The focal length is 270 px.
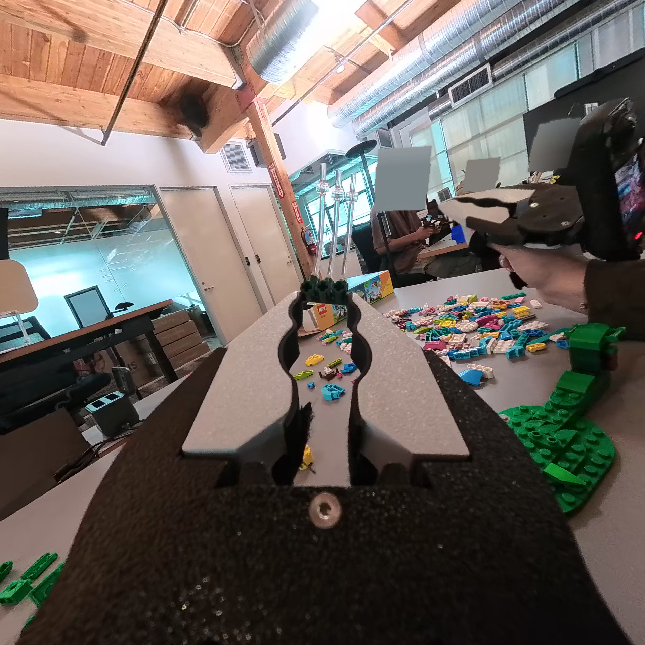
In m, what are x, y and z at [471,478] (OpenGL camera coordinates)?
(0.032, -0.034, -0.058)

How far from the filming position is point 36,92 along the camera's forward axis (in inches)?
110.76

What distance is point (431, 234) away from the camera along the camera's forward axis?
2.093 metres

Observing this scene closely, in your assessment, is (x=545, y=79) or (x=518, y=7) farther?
(x=545, y=79)

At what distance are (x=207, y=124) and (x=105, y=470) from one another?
16.381 feet

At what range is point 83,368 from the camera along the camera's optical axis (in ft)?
8.431

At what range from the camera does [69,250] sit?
302.7 cm

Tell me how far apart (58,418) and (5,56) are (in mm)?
4174

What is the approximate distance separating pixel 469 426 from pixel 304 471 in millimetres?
182

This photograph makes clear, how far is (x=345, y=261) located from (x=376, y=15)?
5007mm

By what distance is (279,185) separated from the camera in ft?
12.136

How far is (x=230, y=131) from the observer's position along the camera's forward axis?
388.1 cm

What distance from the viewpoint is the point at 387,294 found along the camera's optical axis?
71.5cm

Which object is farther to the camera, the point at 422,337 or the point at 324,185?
the point at 422,337

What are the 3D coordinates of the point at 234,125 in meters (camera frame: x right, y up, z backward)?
(-1.216, 2.737, -3.759)

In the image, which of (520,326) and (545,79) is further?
(545,79)

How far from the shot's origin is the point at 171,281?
381.6cm

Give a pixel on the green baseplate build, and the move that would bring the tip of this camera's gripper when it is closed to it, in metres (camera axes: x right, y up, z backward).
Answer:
[558, 436], offset (0.140, -0.083, -0.008)

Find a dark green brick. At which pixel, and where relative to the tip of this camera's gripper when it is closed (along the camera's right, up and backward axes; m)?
[324,291], offset (0.001, 0.001, 0.014)

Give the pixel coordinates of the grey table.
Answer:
(436,289)
